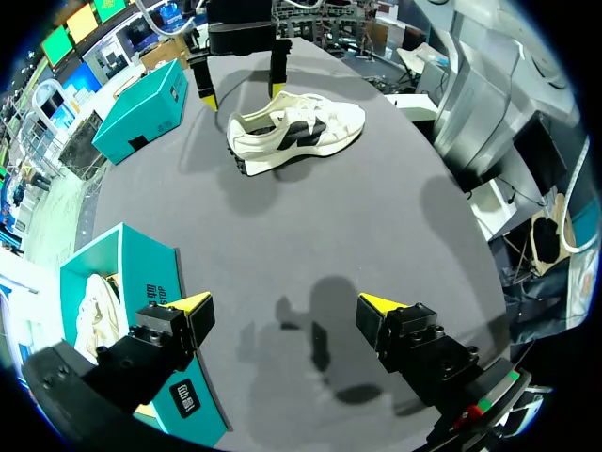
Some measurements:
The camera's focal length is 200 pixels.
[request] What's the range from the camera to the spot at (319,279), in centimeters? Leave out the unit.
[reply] 29.7
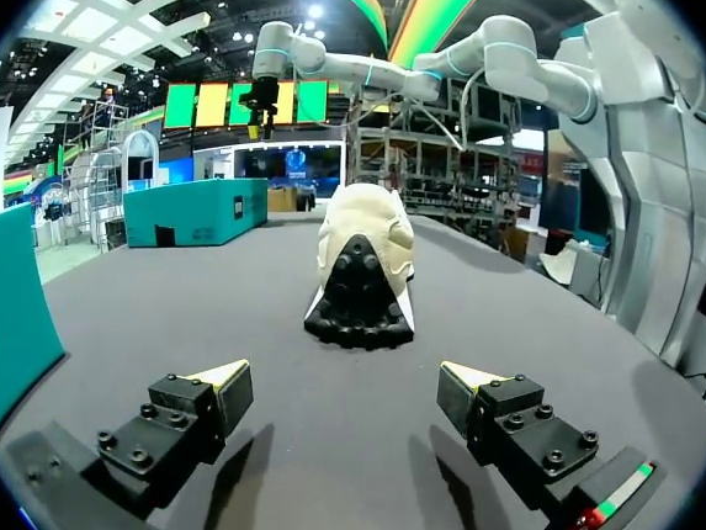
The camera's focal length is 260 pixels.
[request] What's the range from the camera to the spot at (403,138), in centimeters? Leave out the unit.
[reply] 222.7
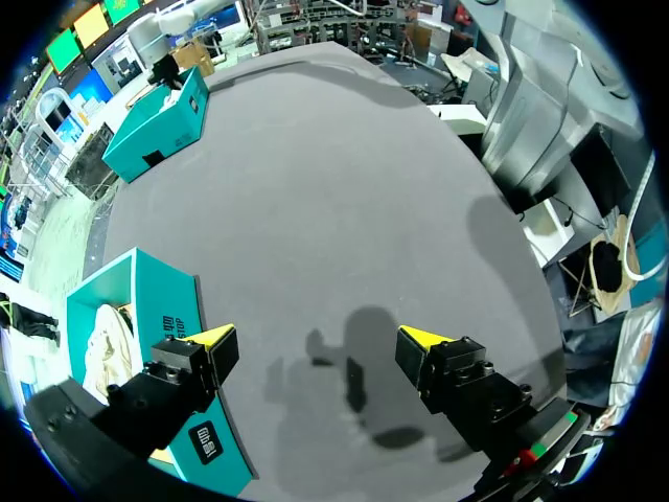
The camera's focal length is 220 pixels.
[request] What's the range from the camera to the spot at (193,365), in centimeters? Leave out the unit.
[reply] 6.3
